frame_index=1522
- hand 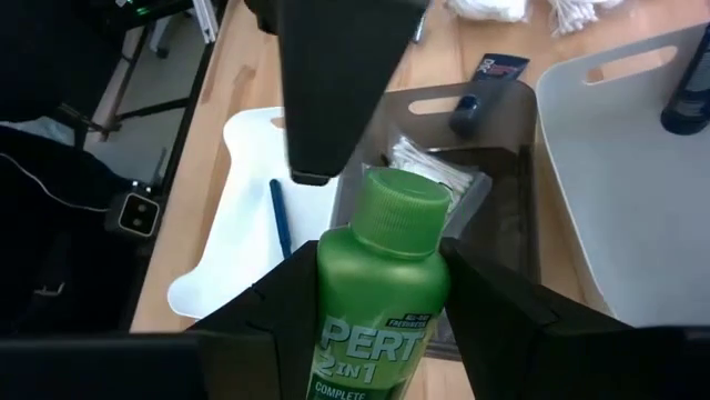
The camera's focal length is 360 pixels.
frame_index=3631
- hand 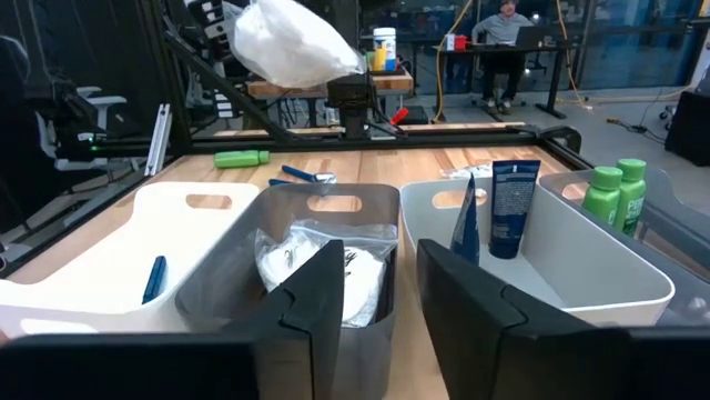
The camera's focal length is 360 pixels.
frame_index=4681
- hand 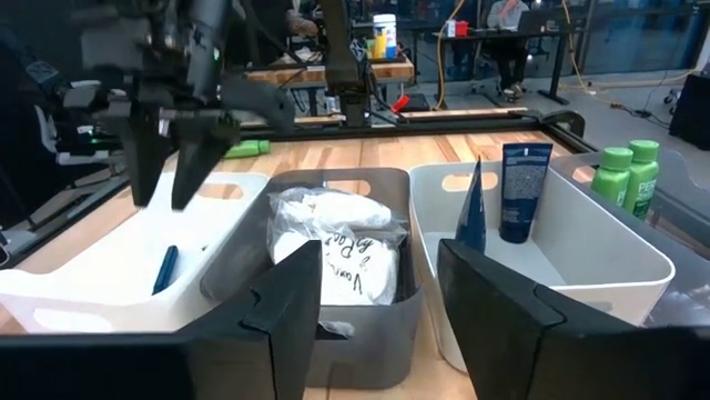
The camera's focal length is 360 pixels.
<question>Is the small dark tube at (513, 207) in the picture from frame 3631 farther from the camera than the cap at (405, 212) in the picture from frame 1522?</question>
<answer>yep</answer>
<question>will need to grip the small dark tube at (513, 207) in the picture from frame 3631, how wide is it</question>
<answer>approx. 3.7 cm</answer>
